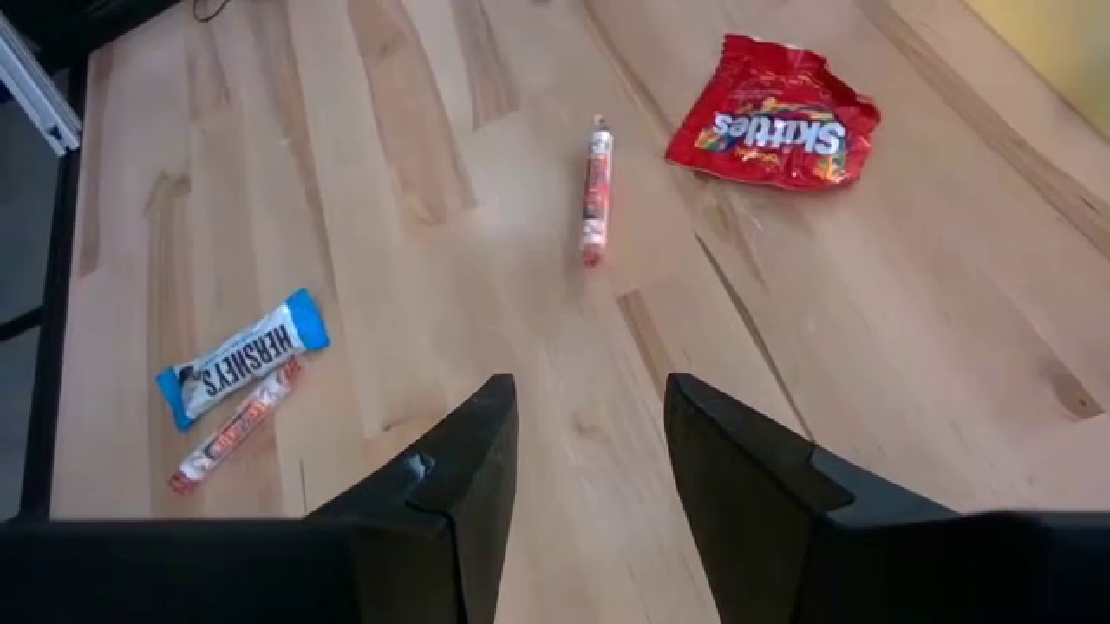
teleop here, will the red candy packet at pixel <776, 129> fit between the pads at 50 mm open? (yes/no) No.
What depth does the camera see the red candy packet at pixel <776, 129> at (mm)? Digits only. 248
